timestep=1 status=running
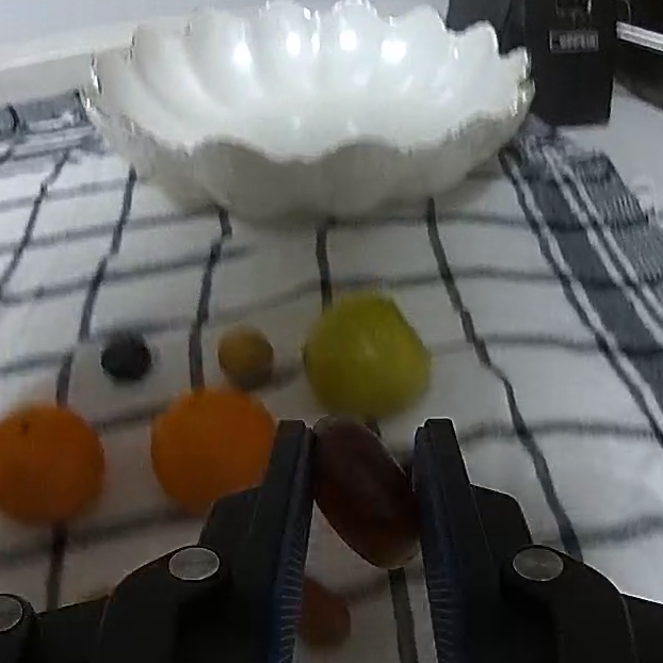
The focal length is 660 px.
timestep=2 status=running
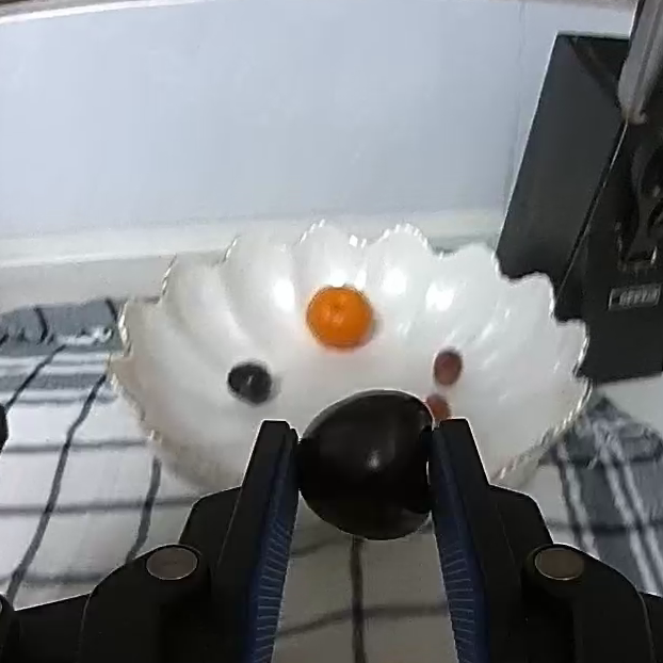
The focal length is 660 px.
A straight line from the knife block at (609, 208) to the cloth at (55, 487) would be 37.8 cm long.
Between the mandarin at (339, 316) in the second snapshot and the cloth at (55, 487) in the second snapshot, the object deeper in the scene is the mandarin.
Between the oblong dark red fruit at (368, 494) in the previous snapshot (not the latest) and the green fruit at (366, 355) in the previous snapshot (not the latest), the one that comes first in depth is the oblong dark red fruit.
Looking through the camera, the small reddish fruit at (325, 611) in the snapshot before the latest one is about 17.5 cm away.
